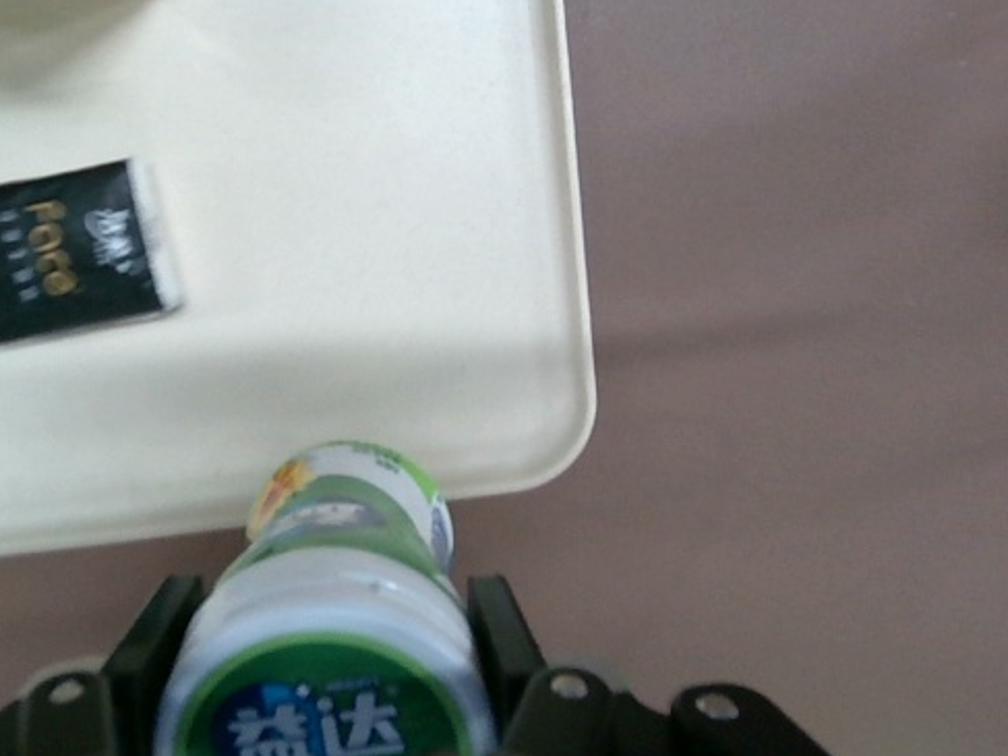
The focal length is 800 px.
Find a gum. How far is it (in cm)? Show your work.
Location: (330, 665)
Endpoints: (187, 634), (470, 634)
Size in pixels = 470 - 187 = 283 px
Real size ~ 4.4 cm
Distance = focal length * real size / size in pixels = 800 * 4.4 / 283 = 12.4 cm
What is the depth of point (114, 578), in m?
0.328
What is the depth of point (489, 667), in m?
0.124
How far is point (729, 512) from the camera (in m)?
0.325
